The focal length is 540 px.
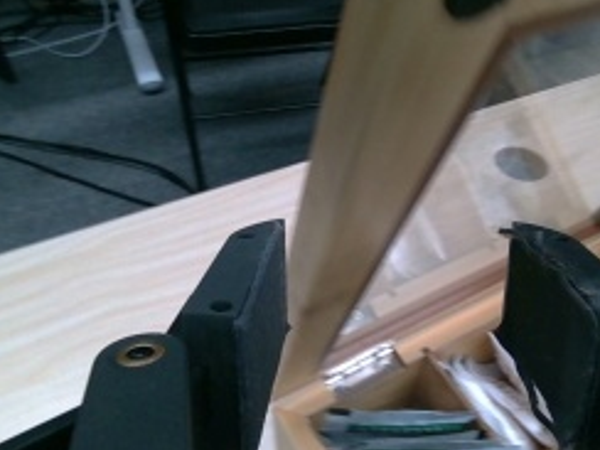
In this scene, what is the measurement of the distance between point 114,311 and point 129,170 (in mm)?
1112

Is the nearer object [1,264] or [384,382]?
[384,382]

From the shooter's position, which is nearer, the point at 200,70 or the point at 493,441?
the point at 493,441

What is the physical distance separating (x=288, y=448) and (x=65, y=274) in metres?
0.229

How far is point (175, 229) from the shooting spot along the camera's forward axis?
0.421 m

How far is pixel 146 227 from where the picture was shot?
0.424 meters

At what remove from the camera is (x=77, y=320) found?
14.33 inches

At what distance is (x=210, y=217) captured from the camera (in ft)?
1.413

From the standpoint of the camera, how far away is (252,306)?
0.080 metres

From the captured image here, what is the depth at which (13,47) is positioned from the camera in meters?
1.826

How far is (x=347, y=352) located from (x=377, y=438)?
0.140 feet

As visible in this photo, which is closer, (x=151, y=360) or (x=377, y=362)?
(x=151, y=360)

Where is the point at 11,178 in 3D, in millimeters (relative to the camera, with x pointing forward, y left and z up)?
(1395, 708, 114)

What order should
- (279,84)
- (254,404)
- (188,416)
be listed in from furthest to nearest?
1. (279,84)
2. (254,404)
3. (188,416)

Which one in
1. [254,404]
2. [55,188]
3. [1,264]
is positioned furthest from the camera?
[55,188]

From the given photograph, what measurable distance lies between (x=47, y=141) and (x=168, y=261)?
1.265m

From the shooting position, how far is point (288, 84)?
170.9 centimetres

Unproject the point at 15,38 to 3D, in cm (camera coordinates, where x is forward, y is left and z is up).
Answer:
(186.5, 92.6, 61.3)

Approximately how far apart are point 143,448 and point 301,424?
0.192 meters

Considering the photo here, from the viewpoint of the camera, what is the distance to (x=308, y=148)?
1.491 metres

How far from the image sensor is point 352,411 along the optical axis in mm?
226

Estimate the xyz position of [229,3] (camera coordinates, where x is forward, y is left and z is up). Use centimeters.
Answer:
(115.3, 14.4, 46.5)

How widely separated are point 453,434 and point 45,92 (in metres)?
1.710
